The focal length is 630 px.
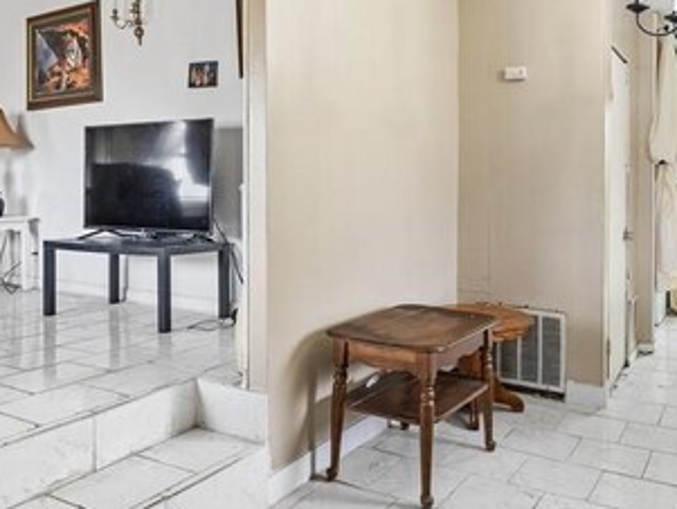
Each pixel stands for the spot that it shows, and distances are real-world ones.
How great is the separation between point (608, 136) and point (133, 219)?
2.82m

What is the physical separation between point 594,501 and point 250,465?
1.33 meters

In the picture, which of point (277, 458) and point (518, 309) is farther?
point (518, 309)

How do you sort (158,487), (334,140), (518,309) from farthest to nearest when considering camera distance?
(518,309), (334,140), (158,487)

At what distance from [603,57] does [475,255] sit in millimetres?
1381

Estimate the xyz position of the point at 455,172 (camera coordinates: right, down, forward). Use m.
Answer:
(0.74, -0.51, 3.83)

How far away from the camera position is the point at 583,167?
3.37 m

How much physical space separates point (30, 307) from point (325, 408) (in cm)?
229

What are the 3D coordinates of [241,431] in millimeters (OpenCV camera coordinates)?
(-356, 676, 2661)

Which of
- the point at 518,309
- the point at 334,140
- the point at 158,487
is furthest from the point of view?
the point at 518,309

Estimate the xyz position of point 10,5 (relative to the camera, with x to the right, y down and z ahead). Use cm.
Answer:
(-233, -181, 473)

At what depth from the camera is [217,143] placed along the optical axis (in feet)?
12.5

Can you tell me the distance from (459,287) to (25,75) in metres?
3.41

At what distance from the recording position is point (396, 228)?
3.30m

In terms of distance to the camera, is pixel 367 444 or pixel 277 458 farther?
pixel 367 444

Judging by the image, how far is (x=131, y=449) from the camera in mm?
2550

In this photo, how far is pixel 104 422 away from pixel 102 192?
6.67 ft

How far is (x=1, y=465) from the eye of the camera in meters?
2.16

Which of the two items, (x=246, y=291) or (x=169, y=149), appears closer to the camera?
(x=246, y=291)

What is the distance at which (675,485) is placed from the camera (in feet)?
8.46

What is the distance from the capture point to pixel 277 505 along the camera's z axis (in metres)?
2.62

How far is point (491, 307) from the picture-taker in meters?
3.58

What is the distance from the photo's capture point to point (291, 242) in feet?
8.53
